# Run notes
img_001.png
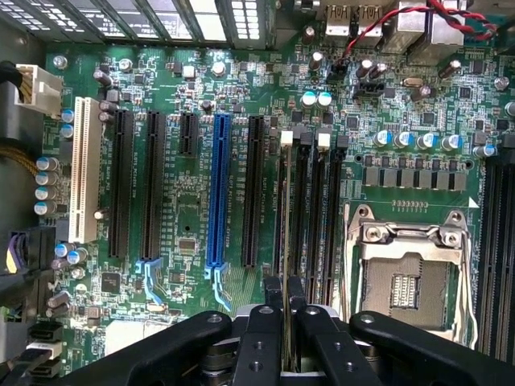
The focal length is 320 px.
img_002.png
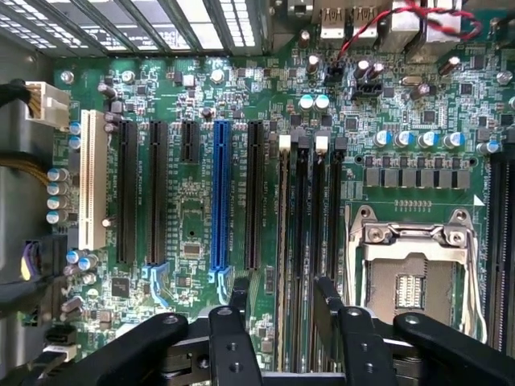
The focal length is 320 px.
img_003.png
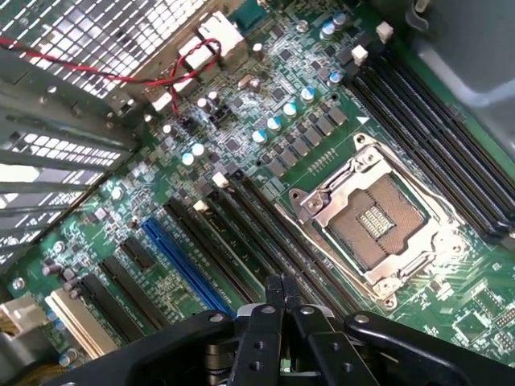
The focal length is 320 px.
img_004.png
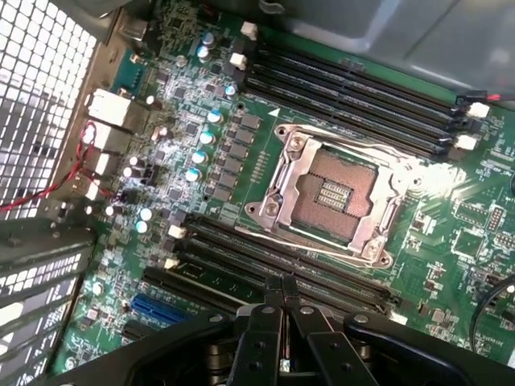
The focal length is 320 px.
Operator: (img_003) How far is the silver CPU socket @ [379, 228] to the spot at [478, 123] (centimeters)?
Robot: Approximately 9 centimetres.
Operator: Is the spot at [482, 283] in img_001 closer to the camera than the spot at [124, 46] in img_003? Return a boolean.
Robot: False
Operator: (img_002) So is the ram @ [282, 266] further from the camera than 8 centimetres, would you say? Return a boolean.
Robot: True
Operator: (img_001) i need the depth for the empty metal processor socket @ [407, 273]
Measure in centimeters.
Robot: Approximately 19 centimetres.
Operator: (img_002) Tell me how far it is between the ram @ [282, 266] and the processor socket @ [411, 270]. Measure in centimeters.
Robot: Approximately 8 centimetres.
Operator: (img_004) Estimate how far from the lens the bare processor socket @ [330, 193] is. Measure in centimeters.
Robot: Approximately 21 centimetres.
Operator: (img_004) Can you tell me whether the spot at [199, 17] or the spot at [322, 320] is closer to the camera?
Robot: The spot at [322, 320].
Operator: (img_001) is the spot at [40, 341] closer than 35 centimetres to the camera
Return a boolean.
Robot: True
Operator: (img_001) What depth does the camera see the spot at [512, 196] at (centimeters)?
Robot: Approximately 19 centimetres.
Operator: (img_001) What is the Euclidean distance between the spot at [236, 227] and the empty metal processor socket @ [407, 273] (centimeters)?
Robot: Approximately 11 centimetres.
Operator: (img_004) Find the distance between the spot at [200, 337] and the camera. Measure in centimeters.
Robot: Approximately 9 centimetres.
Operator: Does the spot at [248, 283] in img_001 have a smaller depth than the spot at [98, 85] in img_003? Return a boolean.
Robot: False
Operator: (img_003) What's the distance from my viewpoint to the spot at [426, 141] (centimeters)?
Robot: Approximately 20 centimetres.
